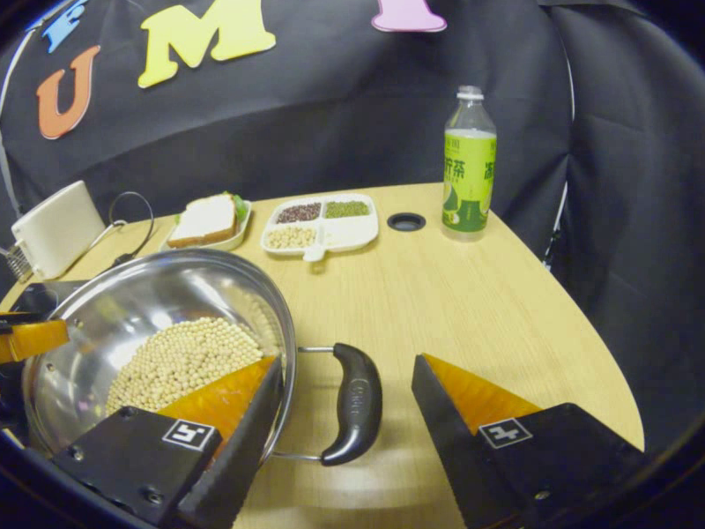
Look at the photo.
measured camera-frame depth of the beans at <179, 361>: 20.6 cm
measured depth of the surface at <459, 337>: 22.7 cm
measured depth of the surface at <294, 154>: 59.7 cm
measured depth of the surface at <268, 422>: 10.3 cm
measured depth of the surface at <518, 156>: 58.9 cm
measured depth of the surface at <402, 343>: 23.0 cm
